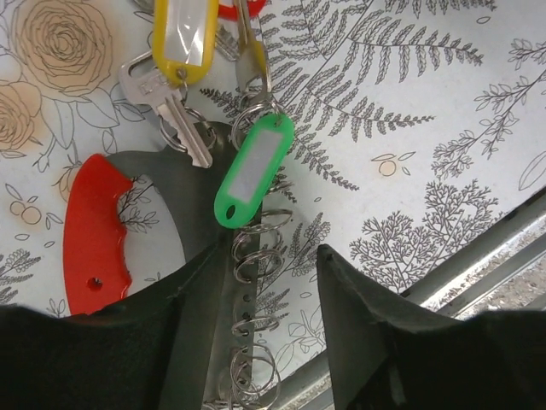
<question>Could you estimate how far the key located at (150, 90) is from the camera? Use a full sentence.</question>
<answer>The camera is separated from the key located at (150, 90) by 5.2 in.</answer>
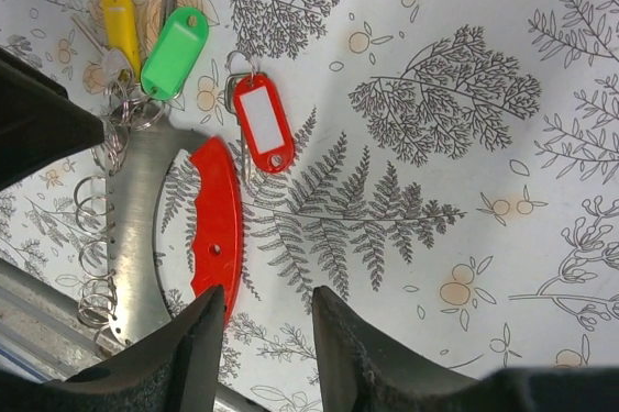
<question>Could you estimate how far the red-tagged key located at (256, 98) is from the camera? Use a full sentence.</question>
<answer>The camera is separated from the red-tagged key located at (256, 98) by 8.3 in.</answer>
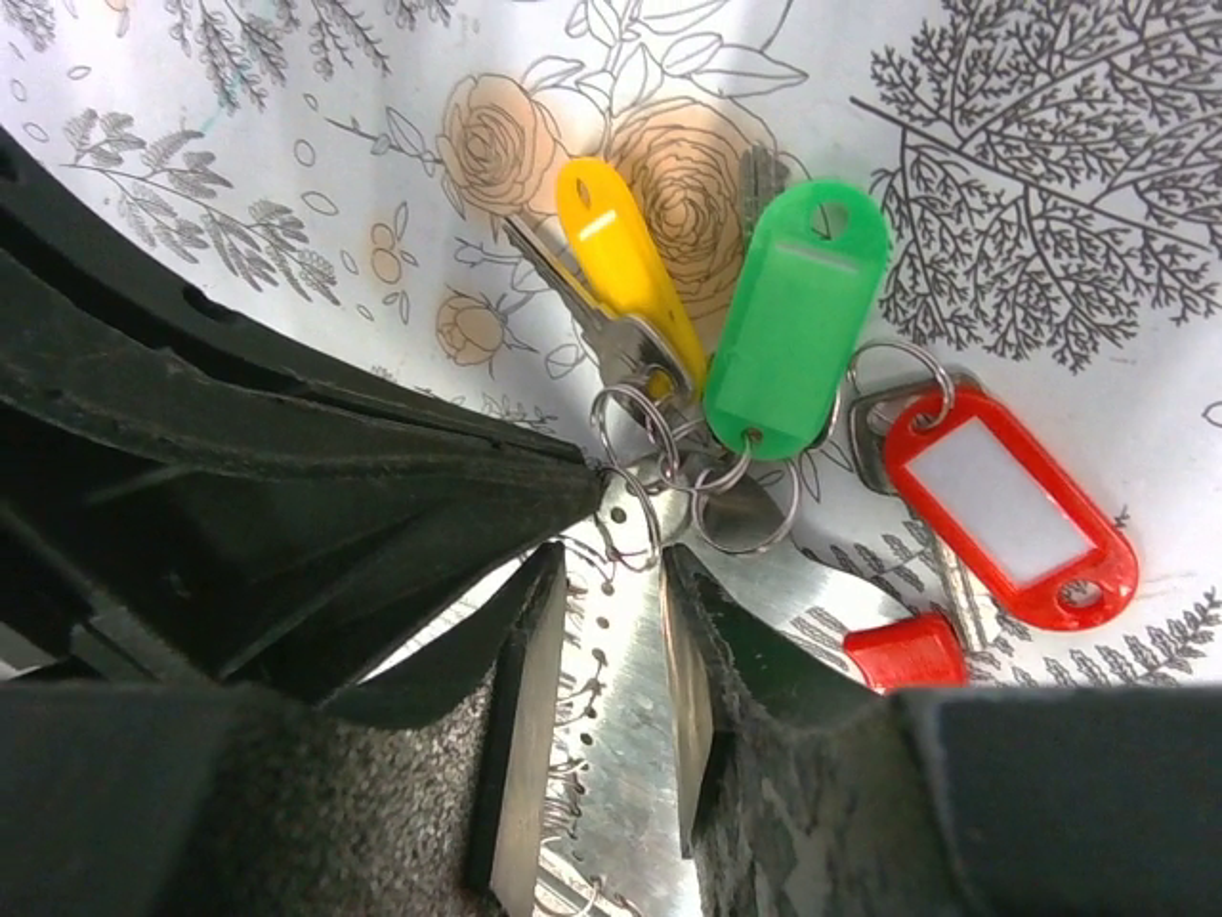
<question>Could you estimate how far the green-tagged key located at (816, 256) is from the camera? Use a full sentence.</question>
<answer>The camera is separated from the green-tagged key located at (816, 256) by 4.7 in.</answer>
